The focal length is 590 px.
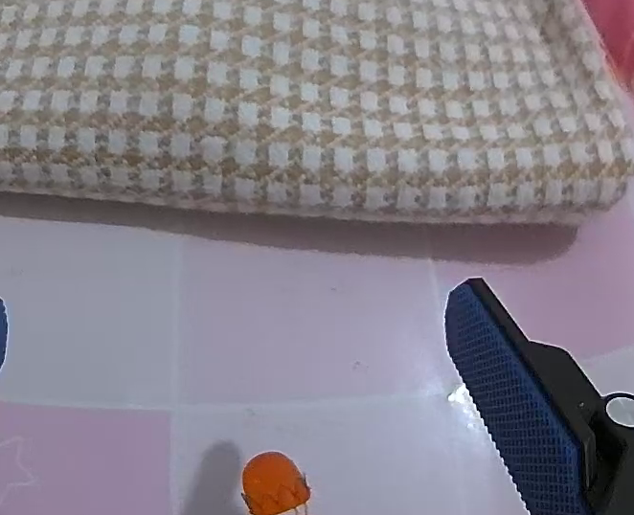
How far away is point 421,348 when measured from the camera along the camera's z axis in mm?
218

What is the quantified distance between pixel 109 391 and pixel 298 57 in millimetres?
139

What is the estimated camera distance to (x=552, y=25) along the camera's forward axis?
0.241m

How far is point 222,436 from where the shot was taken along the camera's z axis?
196 millimetres

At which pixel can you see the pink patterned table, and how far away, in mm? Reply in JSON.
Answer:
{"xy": [99, 301], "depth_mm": 211}

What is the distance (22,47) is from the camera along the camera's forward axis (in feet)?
0.656

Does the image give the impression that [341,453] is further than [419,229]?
No

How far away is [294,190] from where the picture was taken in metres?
0.210

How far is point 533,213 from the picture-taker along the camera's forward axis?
21.9 centimetres

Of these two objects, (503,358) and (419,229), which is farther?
(419,229)

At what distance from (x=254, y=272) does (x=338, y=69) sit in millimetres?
83

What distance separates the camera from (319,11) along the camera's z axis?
219 mm

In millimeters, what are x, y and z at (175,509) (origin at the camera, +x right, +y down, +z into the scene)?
(-43, 86, 182)

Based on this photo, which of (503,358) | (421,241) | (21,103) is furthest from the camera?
(421,241)

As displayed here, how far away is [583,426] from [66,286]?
18.8 centimetres

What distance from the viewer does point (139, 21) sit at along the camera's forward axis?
0.203m

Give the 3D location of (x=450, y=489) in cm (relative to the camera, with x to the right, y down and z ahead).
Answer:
(4.8, 8.3, 19.5)

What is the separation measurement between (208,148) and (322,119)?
0.138ft

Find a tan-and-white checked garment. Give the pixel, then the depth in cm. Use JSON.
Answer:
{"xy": [175, 42], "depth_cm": 20.0}
